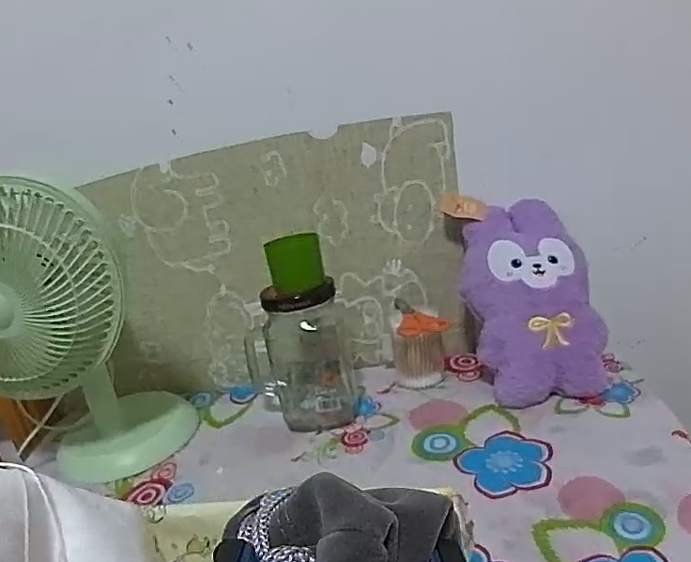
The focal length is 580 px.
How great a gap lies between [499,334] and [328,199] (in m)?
0.238

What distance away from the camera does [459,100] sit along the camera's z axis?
607 millimetres

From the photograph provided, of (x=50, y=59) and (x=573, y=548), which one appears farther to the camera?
(x=50, y=59)

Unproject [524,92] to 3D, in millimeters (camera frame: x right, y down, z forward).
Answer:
(194, -217, 602)

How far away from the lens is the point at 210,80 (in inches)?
23.73

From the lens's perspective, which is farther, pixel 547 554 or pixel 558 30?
pixel 558 30

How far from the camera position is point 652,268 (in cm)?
64.9

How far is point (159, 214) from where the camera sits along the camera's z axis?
644mm

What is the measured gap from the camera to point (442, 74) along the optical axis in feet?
1.968

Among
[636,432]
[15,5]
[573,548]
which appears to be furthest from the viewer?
[15,5]

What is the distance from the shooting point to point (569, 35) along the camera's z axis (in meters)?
0.581

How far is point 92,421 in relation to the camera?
24.15 inches

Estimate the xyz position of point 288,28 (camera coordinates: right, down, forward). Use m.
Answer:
(-0.059, -0.278, 0.588)

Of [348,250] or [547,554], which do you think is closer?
[547,554]

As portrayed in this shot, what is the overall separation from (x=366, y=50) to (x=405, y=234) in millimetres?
211

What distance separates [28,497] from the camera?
137 mm

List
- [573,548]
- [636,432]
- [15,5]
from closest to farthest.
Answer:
[573,548], [636,432], [15,5]

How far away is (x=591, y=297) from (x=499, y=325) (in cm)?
18.9

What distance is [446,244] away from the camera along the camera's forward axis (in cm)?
65.1

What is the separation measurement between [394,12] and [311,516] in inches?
23.02

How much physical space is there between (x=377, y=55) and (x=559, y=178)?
0.789 feet

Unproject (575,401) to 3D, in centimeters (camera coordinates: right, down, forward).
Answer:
(22.5, 11.0, 52.3)

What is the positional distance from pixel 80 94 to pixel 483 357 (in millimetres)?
534
